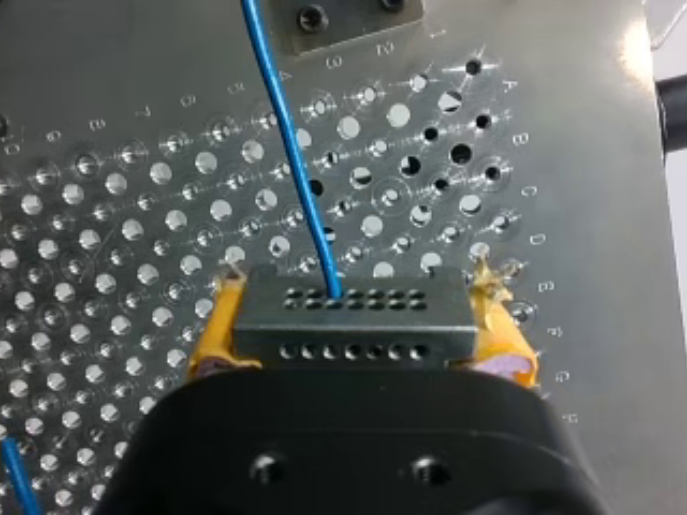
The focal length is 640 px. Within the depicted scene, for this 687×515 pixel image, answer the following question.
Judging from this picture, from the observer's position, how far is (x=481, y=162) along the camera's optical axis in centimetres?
25.0

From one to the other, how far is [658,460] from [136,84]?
0.268 metres

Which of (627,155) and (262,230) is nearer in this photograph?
(627,155)

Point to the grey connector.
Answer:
(357, 316)

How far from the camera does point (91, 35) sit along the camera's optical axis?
10.08 inches

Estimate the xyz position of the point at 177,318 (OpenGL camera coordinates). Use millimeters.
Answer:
(-74, -27, -285)

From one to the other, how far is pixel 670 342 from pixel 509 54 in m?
0.132

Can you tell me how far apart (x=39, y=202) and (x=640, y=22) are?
249 millimetres

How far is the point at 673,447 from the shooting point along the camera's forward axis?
27.2 centimetres

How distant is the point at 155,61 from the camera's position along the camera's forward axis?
0.256 meters

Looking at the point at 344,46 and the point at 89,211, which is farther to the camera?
the point at 89,211

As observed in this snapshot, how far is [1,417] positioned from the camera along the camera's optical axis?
311mm

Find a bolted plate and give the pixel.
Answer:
[361, 33]

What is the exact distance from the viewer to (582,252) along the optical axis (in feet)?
0.835

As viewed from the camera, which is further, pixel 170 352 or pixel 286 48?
pixel 170 352

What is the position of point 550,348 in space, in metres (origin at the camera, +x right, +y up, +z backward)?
(0.086, -0.038, -0.267)

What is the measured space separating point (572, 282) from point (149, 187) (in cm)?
17.8

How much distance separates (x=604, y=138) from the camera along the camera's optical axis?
242 millimetres

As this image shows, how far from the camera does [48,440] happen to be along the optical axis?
1.019 feet
